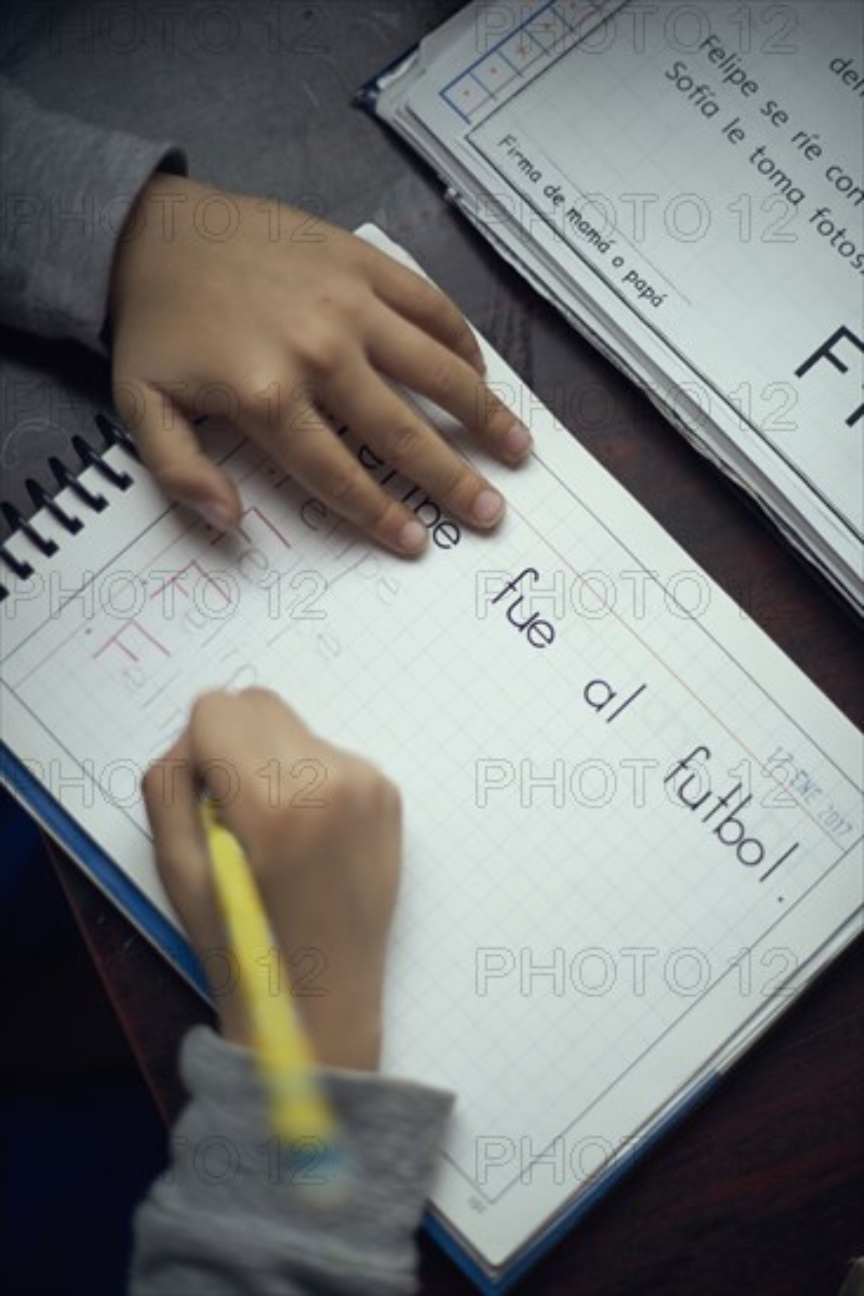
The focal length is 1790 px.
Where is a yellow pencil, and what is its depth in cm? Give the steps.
Pixel: (262, 1002)
Edges: (208, 799), (309, 1139)
Size in pixels = √((309 − 208)² + (1139 − 799)²) = 355 px
Actual size ≈ 10.5 cm
Depth = focal length × actual size / size in pixels = 1790 × 10.5 / 355 = 52.9 cm
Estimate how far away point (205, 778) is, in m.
0.534
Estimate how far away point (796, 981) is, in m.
0.544
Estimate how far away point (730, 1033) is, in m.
0.540
